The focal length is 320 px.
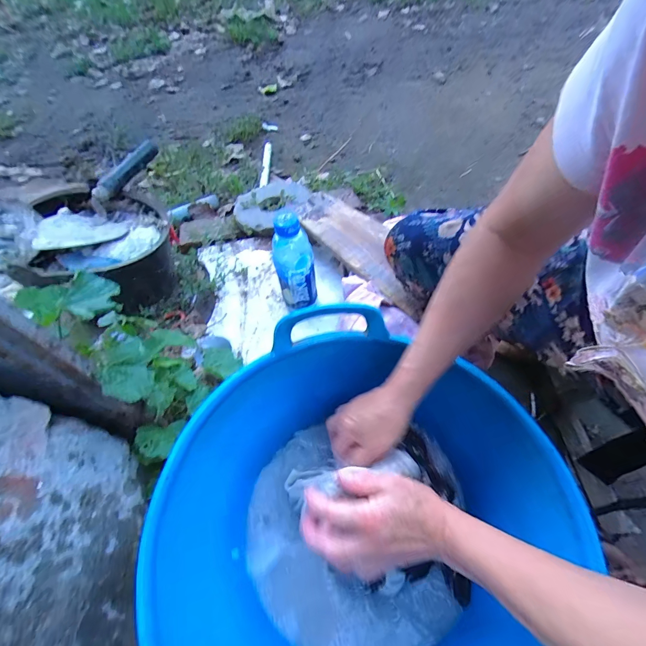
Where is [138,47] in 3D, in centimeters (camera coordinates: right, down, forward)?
(-104.2, -155.7, 182.9)

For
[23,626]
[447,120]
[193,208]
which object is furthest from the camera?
[447,120]

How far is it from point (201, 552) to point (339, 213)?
0.65 metres

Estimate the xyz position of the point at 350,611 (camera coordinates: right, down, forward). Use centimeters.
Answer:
(3.2, 33.7, 37.9)

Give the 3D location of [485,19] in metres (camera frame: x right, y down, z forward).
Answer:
(0.939, -1.755, 1.871)

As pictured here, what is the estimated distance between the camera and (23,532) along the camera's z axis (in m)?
0.26

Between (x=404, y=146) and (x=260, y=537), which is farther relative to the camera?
(x=404, y=146)

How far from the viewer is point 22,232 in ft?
1.94

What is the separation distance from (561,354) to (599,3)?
2.56m

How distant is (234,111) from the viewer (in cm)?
136.1

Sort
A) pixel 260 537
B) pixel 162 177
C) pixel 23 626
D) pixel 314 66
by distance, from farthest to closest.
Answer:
pixel 314 66 → pixel 162 177 → pixel 260 537 → pixel 23 626

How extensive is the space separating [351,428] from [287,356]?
116mm

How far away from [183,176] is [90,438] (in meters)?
0.95

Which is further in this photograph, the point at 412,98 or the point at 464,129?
the point at 412,98

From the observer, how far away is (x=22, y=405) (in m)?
0.29

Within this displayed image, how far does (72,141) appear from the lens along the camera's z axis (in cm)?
136.1

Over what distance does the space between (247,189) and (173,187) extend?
233mm

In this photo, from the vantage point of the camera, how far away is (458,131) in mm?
1165

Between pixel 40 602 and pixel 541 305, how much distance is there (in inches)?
22.61

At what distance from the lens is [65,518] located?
0.30 m

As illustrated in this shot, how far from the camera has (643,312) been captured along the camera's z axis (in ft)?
0.59

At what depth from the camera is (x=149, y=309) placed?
2.224ft
